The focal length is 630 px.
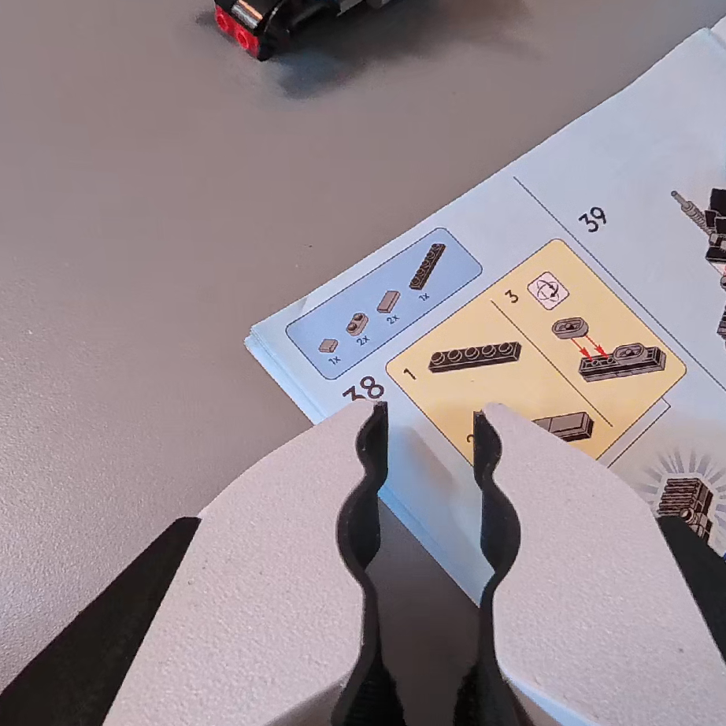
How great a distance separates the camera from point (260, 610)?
77 millimetres

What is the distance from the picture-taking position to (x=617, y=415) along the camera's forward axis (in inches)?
6.33

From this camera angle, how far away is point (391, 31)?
213 mm

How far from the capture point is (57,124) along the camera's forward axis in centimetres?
18.6

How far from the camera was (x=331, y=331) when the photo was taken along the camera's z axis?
16.5 cm

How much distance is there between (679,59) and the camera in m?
0.22

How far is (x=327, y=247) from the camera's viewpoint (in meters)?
0.18
